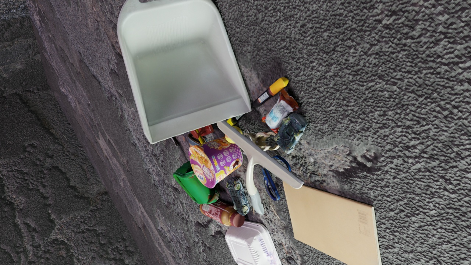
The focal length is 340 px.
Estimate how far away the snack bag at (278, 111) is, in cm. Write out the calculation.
Edges: (292, 96), (267, 125)
Real span across the line of sight ≈ 7.0 cm
Span in the image = √((292 − 267)² + (125 − 96)²) = 38 px
Depth = focal length × real span / span in the image = 340 × 7.0 / 38 = 62.6 cm
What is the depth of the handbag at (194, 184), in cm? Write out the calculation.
Edges: (178, 167), (211, 203)
Real span across the line of sight ≈ 14.0 cm
Span in the image = √((211 − 178)² + (203 − 167)²) = 49 px
Depth = focal length × real span / span in the image = 340 × 14.0 / 49 = 97.1 cm
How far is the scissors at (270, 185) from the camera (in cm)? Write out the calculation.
Edges: (252, 133), (279, 200)
Real span across the line of sight ≈ 15.9 cm
Span in the image = √((279 − 252)² + (200 − 133)²) = 72 px
Depth = focal length × real span / span in the image = 340 × 15.9 / 72 = 75.1 cm
